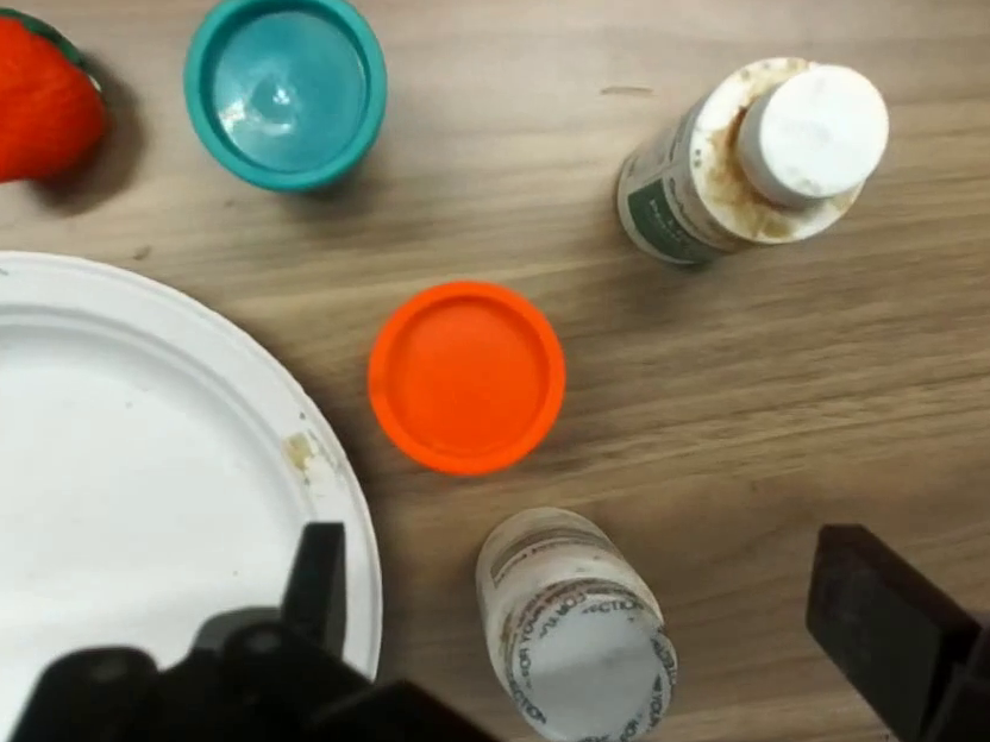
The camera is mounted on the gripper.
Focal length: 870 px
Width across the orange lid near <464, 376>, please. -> 5.0 cm.
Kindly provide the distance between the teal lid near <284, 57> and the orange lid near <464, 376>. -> 9.3 cm.
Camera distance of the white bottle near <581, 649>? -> 20.3 cm.
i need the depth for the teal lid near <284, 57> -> 22.2 cm.
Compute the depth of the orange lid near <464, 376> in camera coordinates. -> 22.8 cm.
